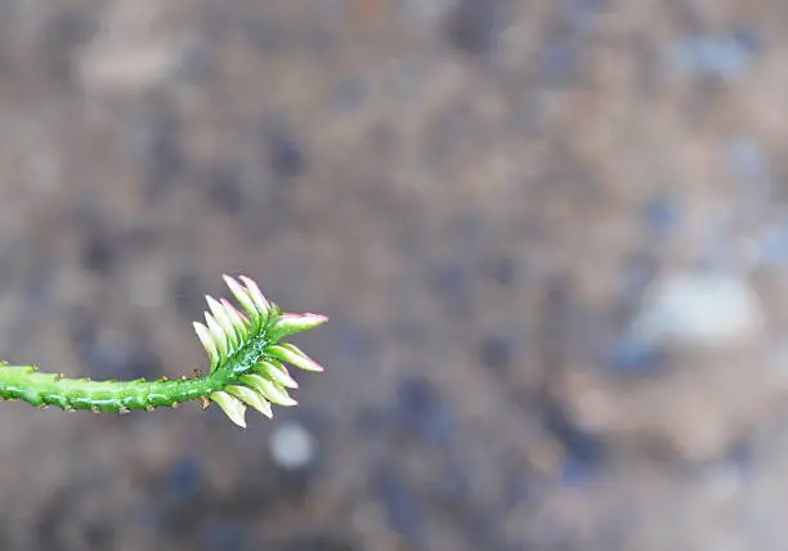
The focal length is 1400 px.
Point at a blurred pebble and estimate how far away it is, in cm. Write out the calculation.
Pixel: (698, 310)
Edge pixels: (637, 314), (760, 307)
Span in the image = √((760 - 637)² + (314 - 307)²) = 123 px
Physical span ≈ 3.1 cm
Depth = focal length · physical span / span in the image = 1400 · 3.1 / 123 = 35.3 cm
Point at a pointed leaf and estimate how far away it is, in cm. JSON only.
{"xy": [269, 389], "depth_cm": 19.0}
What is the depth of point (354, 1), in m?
0.378
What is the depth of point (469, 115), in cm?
37.0
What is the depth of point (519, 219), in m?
0.361
